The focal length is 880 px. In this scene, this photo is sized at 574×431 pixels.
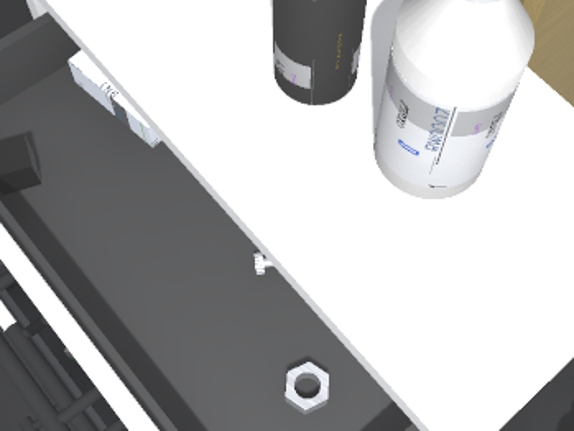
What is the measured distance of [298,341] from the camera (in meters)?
0.567

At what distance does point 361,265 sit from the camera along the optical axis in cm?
50.1

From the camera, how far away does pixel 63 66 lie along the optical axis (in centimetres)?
65.5

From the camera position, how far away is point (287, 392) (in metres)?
0.540

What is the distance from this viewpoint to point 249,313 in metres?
0.575

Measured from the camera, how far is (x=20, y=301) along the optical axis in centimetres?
85.0

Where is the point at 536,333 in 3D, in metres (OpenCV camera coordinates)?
(0.138, 0.065, 0.484)

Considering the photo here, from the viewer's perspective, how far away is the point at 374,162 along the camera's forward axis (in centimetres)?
52.9

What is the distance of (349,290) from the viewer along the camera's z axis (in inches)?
19.46

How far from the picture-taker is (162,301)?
0.579m
